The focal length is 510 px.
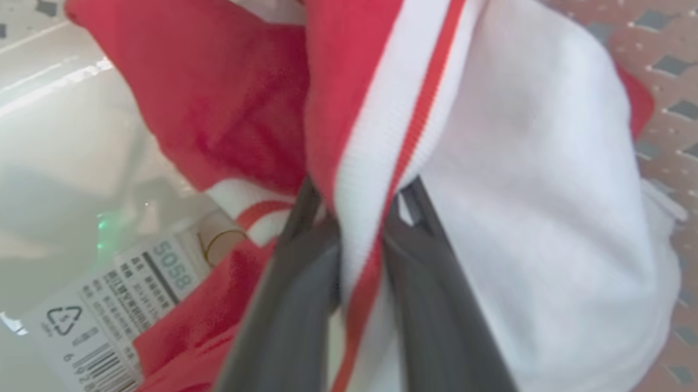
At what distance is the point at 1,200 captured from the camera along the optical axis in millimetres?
146

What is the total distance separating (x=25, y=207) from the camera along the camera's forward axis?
0.489ft

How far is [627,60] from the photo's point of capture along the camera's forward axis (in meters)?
0.12

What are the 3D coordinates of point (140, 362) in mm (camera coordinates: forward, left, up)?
(168, 64, -51)

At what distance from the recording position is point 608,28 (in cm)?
11.4

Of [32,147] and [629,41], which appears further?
[32,147]

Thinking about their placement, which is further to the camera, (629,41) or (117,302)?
(117,302)

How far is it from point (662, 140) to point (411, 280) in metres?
0.09

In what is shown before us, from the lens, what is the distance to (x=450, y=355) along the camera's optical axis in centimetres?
6.5

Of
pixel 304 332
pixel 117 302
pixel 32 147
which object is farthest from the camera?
pixel 117 302

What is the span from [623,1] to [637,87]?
0.077 ft

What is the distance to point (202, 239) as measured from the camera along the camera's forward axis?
6.51 inches

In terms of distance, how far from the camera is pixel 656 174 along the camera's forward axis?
0.13 metres

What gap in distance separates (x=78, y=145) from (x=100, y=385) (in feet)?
0.25

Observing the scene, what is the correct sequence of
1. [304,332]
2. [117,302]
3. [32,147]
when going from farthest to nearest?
[117,302]
[32,147]
[304,332]

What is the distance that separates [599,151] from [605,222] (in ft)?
0.04

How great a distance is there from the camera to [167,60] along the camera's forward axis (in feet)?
0.40

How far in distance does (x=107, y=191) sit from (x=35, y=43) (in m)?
0.05

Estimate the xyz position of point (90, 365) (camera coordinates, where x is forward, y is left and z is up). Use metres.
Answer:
(0.166, 0.079, -0.052)

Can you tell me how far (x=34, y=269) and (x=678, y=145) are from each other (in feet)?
0.59

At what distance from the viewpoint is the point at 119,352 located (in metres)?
0.17

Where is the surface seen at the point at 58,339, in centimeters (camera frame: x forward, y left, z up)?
(16.2, 8.7, -4.3)

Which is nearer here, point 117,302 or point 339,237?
point 339,237
